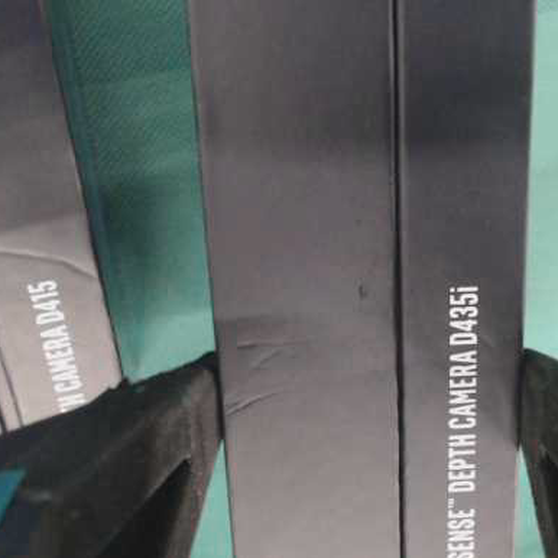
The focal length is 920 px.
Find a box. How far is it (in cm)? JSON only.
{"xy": [294, 75], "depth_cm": 13.8}
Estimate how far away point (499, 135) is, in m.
0.143
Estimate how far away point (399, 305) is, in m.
0.150
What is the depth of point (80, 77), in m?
0.228
